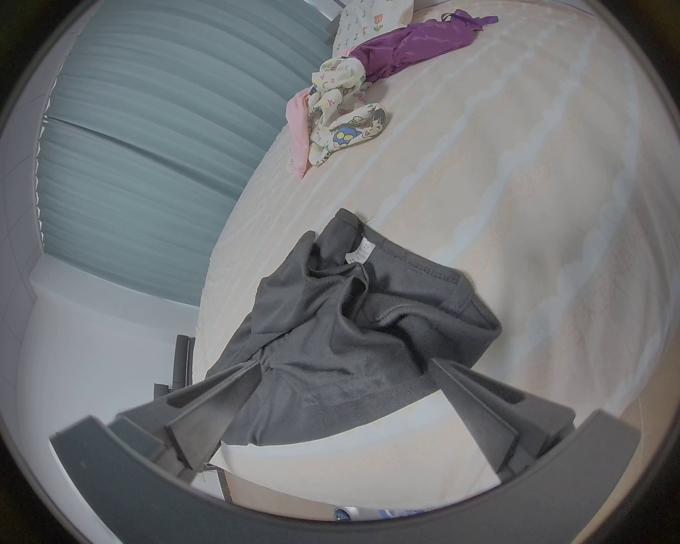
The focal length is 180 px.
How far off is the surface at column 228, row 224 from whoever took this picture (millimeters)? Approx. 1082 mm.
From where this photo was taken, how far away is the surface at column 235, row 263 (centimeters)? Approx. 53.5 cm.
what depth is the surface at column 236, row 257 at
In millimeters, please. Approx. 554 mm.
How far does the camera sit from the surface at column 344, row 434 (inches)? Approx. 4.7 in.
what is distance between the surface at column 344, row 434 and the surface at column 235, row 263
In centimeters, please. Approx. 55.6 cm.
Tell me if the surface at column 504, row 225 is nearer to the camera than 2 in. No.
